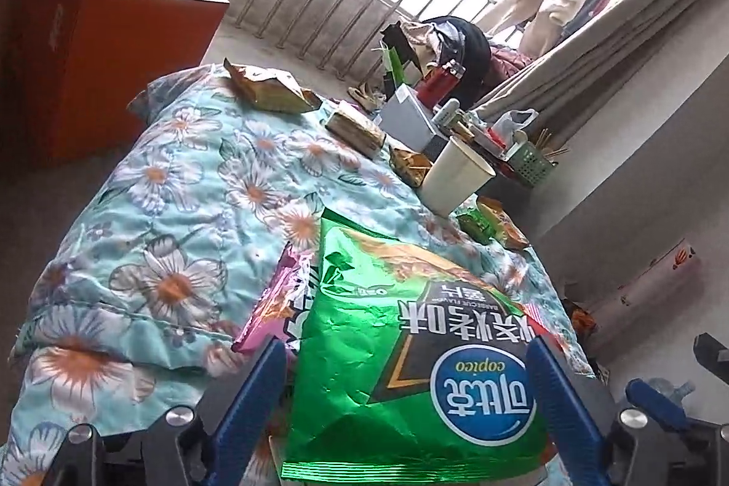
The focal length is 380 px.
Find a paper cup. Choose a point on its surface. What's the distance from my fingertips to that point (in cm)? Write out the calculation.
Where the fingertips would meet: pixel (400, 344), depth: about 13.1 cm
Paper cup: pixel (454, 183), depth: about 44.6 cm
Ahead = object depth - fingertip depth = 44.6 - 13.1 = 31.5 cm
Right of the fingertips: about 6.3 cm
Down from the fingertips: about -10.9 cm
Straight-line distance = sqrt(ahead^2 + right^2 + down^2) = sqrt(31.5^2 + 6.3^2 + (-10.9)^2) = 33.9 cm
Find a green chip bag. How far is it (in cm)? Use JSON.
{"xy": [402, 362], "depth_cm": 17.8}
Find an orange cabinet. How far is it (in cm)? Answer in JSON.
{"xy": [106, 42], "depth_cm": 50.3}
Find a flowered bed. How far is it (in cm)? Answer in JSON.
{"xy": [155, 263], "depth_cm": 18.4}
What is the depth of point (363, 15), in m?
1.919
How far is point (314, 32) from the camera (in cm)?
194.1
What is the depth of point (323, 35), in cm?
196.8
